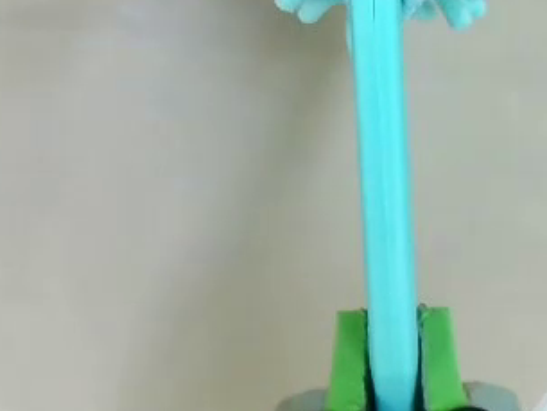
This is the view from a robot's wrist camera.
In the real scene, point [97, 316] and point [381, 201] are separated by 8.9 inches, point to point.
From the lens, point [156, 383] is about 12.4 inches away.
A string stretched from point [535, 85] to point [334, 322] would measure 6.2 inches.
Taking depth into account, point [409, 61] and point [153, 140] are 5.1 inches apart.
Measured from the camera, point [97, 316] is 12.2 inches away.
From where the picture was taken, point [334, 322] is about 12.5 inches away.
